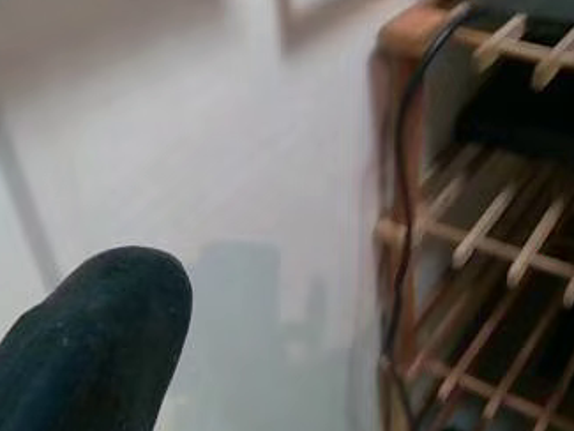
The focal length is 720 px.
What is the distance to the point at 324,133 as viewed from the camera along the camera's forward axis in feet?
1.648

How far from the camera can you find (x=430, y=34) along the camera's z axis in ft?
1.704

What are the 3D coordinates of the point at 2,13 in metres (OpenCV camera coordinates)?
(-0.109, -0.078, 0.284)

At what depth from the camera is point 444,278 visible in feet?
2.388

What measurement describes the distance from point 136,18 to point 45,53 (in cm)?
5.0

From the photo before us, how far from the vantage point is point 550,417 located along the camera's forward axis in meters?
0.673

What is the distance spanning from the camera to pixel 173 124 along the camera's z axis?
1.255 feet

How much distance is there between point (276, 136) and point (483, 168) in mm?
292

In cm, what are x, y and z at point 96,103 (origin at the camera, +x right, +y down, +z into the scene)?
(-8.6, -5.1, 33.6)

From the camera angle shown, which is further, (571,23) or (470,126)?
(470,126)

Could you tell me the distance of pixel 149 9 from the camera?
341mm

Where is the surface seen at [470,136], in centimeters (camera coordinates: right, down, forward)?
(17.5, -7.3, 66.9)

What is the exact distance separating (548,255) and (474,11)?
220 mm

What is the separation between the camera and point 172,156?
38.9 centimetres

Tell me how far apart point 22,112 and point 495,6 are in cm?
38.1

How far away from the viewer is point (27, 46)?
0.978 ft

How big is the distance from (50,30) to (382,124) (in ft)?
1.027

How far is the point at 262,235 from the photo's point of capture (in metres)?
0.487

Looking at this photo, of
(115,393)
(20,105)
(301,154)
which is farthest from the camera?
(301,154)

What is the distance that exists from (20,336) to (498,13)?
536mm

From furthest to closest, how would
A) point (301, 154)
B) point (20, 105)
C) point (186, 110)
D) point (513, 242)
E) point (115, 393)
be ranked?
point (513, 242) > point (301, 154) > point (186, 110) > point (20, 105) > point (115, 393)

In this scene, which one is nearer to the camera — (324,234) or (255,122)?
(255,122)
